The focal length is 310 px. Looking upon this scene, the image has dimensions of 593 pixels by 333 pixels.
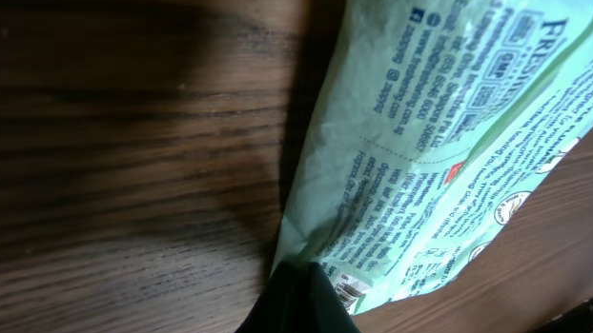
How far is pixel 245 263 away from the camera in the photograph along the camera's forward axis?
0.318 ft

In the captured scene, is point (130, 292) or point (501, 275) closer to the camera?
point (130, 292)

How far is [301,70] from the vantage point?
0.069 meters

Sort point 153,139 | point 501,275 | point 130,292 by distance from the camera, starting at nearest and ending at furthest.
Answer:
point 153,139
point 130,292
point 501,275

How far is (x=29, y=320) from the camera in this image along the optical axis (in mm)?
77

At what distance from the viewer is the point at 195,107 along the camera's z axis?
0.064 m

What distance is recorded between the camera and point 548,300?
31.2 cm

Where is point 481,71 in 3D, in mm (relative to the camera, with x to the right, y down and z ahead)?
(38, -20, 63)

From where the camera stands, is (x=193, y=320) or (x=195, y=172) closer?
(x=195, y=172)

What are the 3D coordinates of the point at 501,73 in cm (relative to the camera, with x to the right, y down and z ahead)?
(4.4, -2.0, 6.5)

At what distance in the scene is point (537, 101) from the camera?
77 millimetres

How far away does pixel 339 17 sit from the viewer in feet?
0.215

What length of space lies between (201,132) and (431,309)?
185 mm

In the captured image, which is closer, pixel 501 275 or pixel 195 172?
pixel 195 172

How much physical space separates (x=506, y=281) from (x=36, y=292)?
262 mm

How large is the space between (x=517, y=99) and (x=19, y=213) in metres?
0.113

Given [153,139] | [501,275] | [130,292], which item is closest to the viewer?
[153,139]

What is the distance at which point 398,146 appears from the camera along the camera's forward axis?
0.072m

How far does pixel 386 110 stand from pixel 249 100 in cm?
3.0

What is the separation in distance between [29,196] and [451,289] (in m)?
0.202

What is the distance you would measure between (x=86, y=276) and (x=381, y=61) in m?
0.086

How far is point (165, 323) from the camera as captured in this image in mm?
98

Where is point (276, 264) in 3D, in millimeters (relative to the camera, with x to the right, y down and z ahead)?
(-6, 31, 99)
